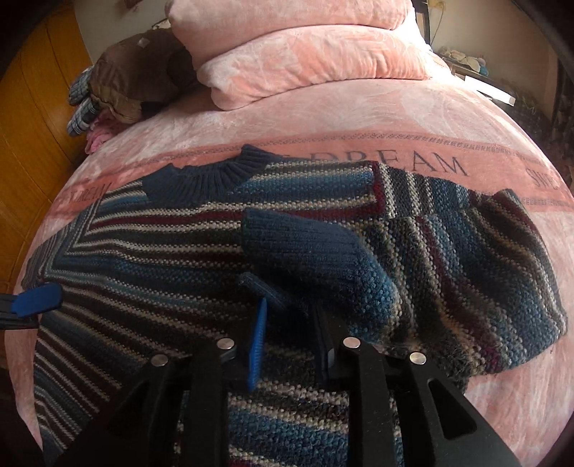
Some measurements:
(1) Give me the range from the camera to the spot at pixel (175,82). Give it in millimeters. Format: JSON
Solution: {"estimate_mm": 518}
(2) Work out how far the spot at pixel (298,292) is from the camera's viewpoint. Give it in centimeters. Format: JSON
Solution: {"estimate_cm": 12.9}
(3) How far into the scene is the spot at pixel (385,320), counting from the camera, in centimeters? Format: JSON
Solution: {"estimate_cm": 11.6}
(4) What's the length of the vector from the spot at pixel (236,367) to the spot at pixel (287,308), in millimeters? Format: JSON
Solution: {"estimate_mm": 63}
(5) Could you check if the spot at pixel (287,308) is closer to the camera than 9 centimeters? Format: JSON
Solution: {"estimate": false}
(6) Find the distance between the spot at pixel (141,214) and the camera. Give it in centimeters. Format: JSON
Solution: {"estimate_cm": 23.6}
